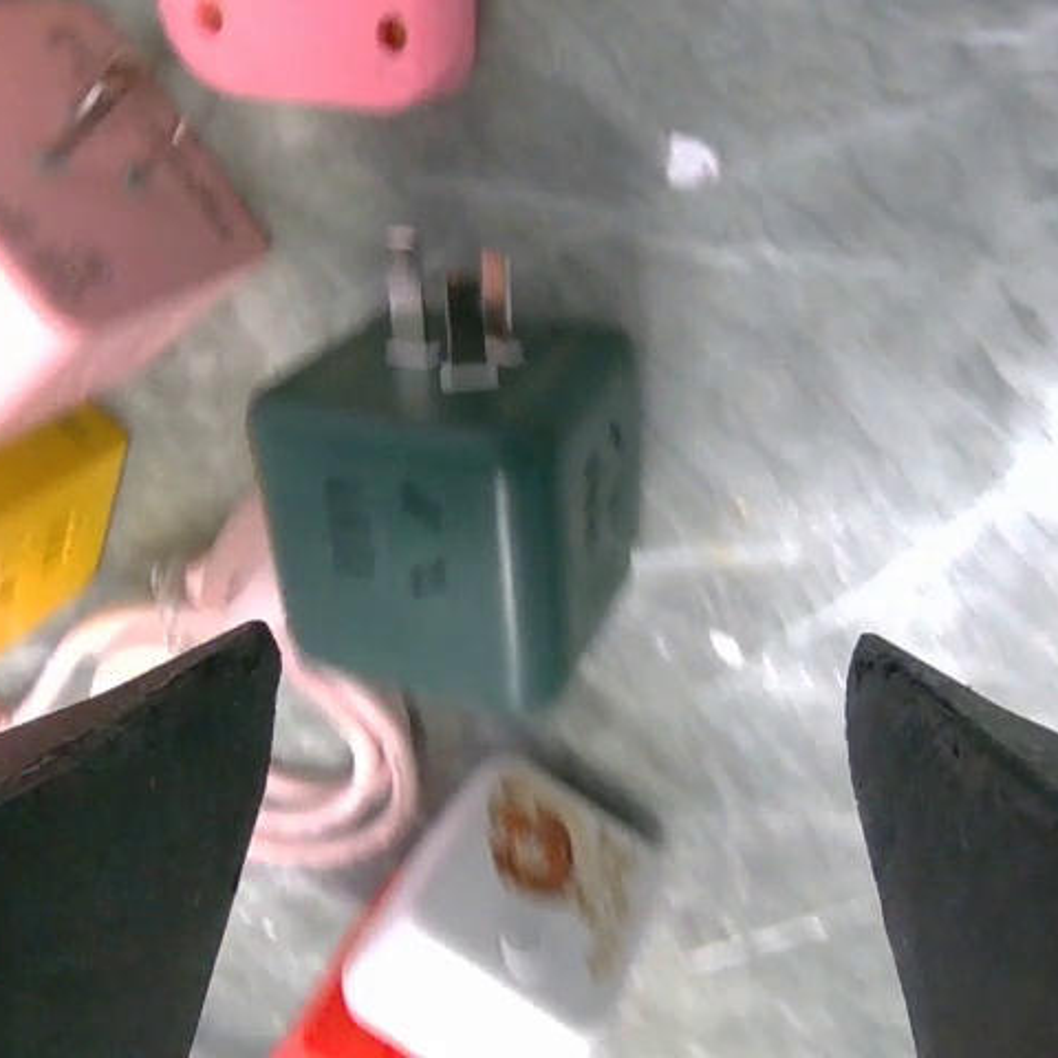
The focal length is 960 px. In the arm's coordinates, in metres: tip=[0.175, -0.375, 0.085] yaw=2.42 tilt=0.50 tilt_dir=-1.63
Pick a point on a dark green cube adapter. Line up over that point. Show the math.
Dark green cube adapter: pixel (444, 439)
Spot straight below the gripper: (671, 480)
Error right in the picture ~ -0.022 m
Error up in the picture ~ 0.029 m
Picture right, in the arm's axes = (cos(yaw), sin(yaw)) = (cos(2.42), sin(2.42)) = (-0.751, 0.661)
Picture up, in the arm's axes = (-sin(yaw), cos(yaw)) = (-0.661, -0.751)
Move = error right * picture right + error up * picture up = -0.022 * (-0.751, 0.661) + 0.029 * (-0.661, -0.751) = (-0.003, -0.036) m
Goal = tip + move = (0.175, -0.375) + (-0.003, -0.036) = (0.172, -0.411) m
Length of the move = sqrt((-0.003)**2 + (-0.036)**2) = 0.036 m
Already lined up (within 0.02 m)? 0.036 >= 0.02, so no
